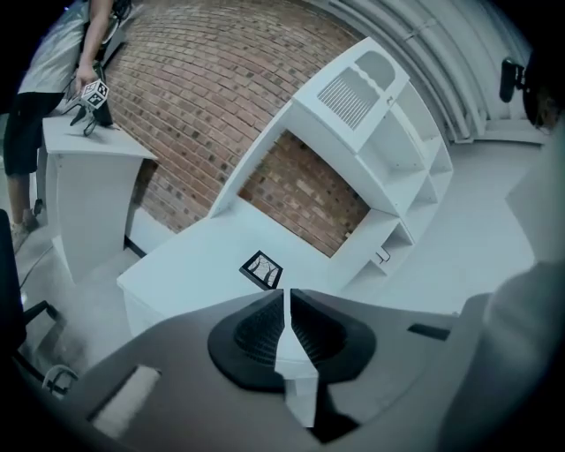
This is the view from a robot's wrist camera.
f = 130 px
Query: Guess how far the surface at (x=233, y=192) is from the lens. (in centimetres) Reply in plain English.
Result: That's 56.0 cm.
Query: Guess how far the surface at (x=259, y=199) is from the lens. (in centimetres) Reply in plain English.
Result: That's 76.4 cm.
Query: Guess how far the surface at (x=204, y=123) is from the lens. (in centimetres) Reply in plain English.
Result: That's 59.5 cm.
